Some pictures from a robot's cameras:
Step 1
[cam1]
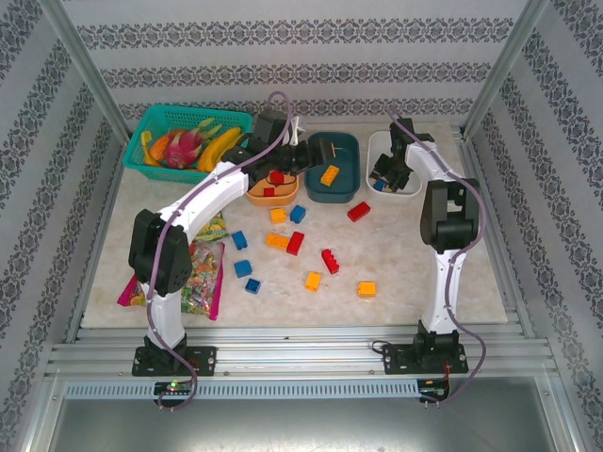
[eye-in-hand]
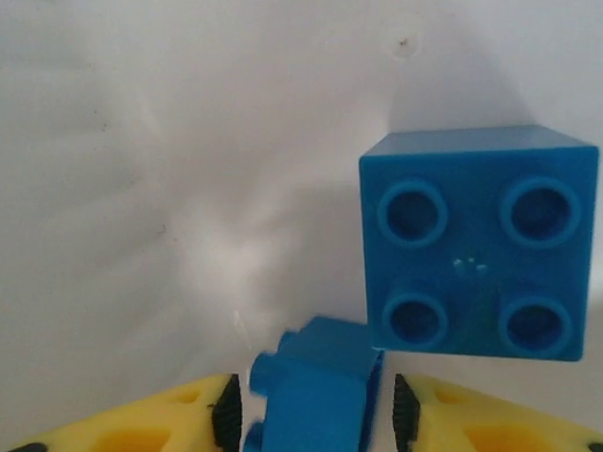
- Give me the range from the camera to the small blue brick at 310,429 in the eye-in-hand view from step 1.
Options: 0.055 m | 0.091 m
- 0.091 m
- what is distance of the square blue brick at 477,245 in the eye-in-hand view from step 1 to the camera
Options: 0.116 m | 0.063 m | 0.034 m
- 0.063 m
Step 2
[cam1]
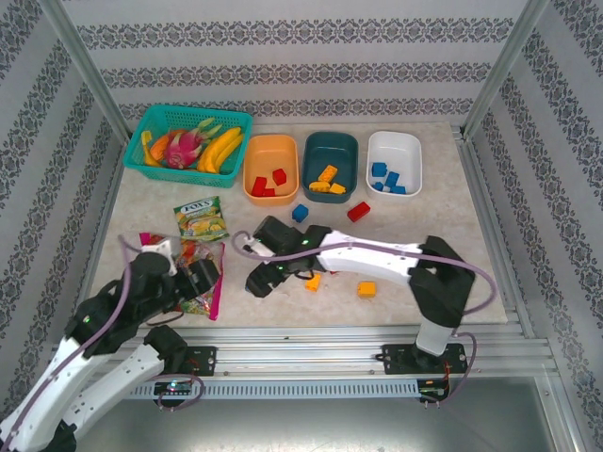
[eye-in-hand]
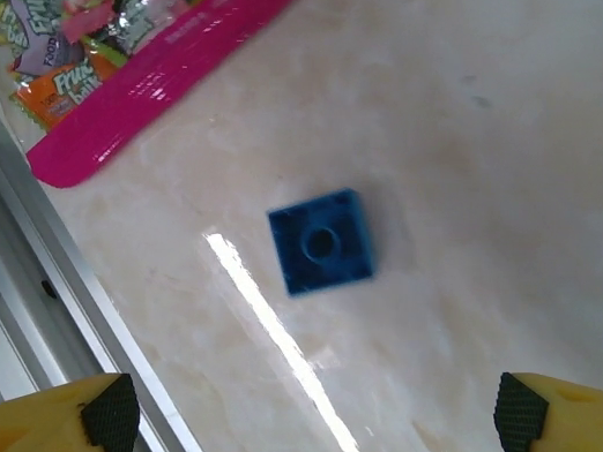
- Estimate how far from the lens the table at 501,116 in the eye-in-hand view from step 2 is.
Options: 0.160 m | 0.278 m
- 0.160 m
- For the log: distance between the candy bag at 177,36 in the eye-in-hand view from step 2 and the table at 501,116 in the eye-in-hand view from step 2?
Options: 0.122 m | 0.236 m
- 0.122 m
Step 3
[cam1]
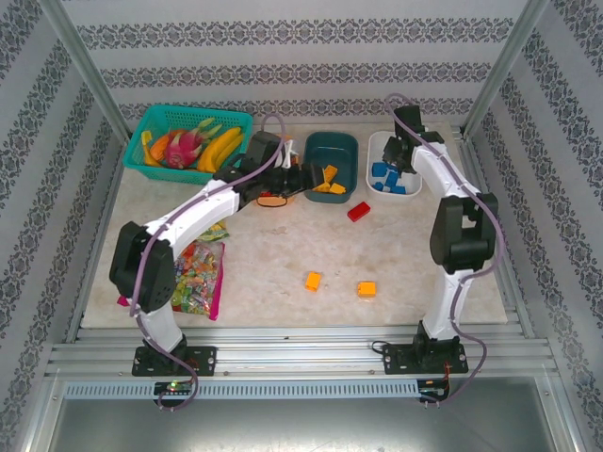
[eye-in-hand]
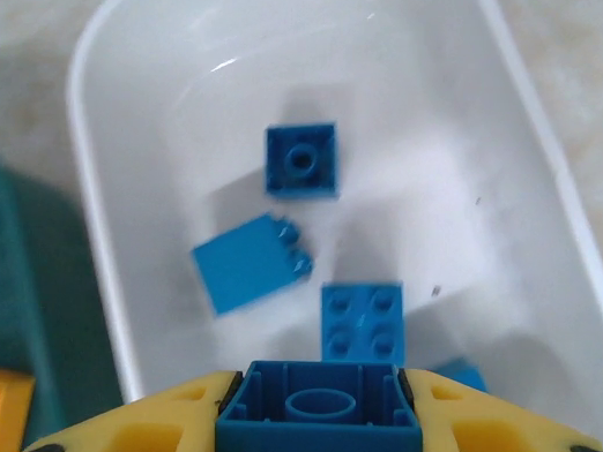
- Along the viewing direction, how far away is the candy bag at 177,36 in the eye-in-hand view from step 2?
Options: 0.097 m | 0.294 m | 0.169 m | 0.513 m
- 0.169 m
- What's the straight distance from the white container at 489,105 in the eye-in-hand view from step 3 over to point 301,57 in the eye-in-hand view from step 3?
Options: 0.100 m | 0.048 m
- 0.100 m
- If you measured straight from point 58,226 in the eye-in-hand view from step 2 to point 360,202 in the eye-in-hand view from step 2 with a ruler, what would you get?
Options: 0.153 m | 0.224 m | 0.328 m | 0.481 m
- 0.153 m
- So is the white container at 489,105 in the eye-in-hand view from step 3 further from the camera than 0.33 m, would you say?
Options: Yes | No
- No
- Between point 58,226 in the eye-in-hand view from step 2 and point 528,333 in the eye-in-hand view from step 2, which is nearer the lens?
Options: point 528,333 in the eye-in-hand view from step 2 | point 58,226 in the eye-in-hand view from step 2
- point 528,333 in the eye-in-hand view from step 2
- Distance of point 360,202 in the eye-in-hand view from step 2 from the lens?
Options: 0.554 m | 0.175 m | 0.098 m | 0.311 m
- 0.175 m
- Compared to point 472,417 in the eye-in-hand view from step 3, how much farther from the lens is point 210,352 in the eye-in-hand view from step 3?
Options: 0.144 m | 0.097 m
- 0.144 m
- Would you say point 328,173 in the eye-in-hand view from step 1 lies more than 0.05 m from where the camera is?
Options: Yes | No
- Yes
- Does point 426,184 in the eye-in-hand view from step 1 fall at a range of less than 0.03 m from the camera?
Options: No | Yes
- No
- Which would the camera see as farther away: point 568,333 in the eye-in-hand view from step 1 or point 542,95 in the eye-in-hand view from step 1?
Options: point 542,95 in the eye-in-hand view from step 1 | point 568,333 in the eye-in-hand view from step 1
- point 542,95 in the eye-in-hand view from step 1
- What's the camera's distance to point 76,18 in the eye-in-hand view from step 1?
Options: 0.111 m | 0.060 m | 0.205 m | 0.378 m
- 0.111 m
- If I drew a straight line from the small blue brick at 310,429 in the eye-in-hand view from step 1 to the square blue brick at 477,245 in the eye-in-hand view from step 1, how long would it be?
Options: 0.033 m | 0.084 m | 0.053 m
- 0.053 m
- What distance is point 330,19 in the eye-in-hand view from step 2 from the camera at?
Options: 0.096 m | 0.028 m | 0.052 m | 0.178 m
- 0.178 m
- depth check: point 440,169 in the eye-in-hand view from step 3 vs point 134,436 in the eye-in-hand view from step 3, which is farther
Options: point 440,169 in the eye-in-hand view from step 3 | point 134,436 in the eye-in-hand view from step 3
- point 440,169 in the eye-in-hand view from step 3
